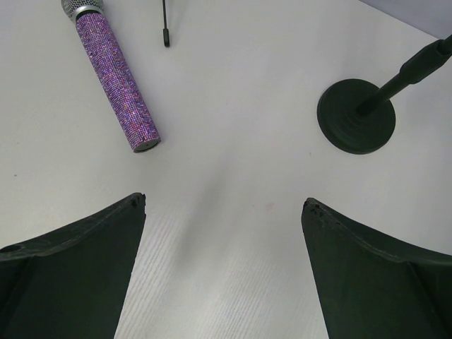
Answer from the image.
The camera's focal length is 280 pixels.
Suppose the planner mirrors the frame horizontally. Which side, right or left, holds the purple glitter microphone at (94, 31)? right
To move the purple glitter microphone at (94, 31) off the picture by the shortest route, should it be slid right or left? left
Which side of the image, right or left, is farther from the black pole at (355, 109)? left
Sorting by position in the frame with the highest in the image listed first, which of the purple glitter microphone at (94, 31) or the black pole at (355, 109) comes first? the purple glitter microphone
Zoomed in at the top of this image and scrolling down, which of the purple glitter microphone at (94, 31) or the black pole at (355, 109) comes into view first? the purple glitter microphone
